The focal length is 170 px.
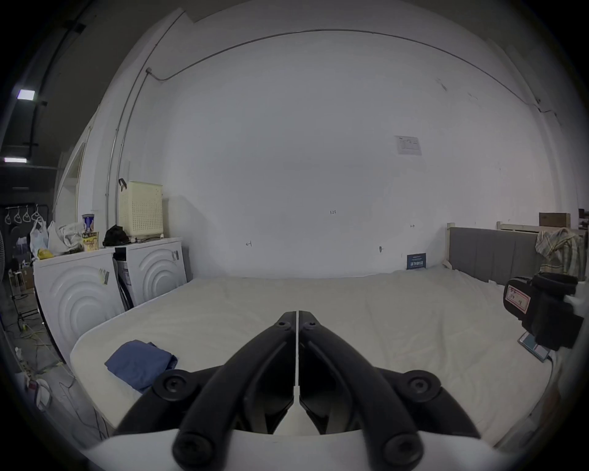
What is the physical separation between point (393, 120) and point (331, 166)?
0.694m

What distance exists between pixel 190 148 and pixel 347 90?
1.507 metres

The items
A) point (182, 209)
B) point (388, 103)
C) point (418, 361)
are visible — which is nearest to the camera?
point (418, 361)

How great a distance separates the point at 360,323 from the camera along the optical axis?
0.565 m

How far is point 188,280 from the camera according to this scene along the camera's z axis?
1434mm

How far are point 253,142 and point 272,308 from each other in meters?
1.213

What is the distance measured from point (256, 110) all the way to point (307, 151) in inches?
24.47

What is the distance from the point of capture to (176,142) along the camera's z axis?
1371 millimetres

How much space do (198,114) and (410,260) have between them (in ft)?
7.677

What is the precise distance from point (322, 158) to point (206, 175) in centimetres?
97.4

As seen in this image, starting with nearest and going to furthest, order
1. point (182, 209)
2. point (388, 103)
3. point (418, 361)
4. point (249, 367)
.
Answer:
1. point (249, 367)
2. point (418, 361)
3. point (388, 103)
4. point (182, 209)

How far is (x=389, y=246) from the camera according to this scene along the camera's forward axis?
1151 millimetres

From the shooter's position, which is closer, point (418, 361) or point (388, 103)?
point (418, 361)

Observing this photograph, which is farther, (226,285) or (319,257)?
(319,257)

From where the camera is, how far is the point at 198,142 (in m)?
1.329

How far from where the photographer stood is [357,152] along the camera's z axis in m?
1.136

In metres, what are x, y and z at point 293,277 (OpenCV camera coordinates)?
(-0.008, 0.292, 1.198)

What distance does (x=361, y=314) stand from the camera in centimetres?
63.7

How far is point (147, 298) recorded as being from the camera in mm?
847

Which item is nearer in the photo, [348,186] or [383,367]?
[383,367]

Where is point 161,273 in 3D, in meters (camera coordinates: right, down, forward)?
(-0.970, 0.270, 1.020)

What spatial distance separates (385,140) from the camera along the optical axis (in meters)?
1.090

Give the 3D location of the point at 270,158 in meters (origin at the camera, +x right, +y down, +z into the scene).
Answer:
(-0.188, -0.587, 1.239)
